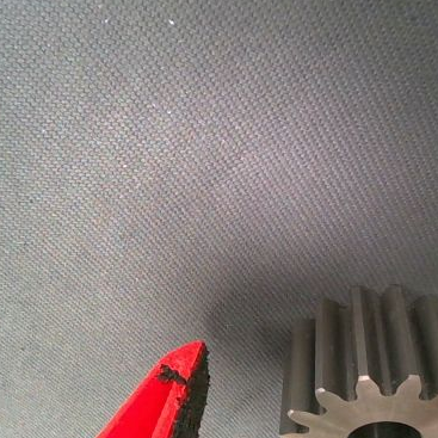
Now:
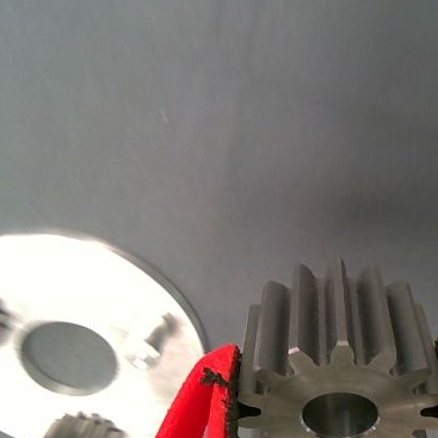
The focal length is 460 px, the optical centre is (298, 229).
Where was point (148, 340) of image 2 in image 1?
out of view
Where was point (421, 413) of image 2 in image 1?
on the gripper
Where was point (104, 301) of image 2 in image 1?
out of view
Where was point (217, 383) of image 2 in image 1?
on the gripper
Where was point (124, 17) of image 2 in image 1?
out of view
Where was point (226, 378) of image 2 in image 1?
on the gripper
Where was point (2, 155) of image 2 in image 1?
out of view
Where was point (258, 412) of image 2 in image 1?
on the gripper
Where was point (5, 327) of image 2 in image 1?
out of view
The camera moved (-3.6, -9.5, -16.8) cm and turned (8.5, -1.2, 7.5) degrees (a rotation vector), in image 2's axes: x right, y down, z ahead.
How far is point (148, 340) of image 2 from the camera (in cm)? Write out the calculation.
In image 1: out of view, so can't triangulate
Estimated depth ≈ 21.6 cm
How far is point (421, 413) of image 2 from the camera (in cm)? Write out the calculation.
In image 1: it moves with the camera, so can't triangulate
Estimated depth ≈ 8.9 cm
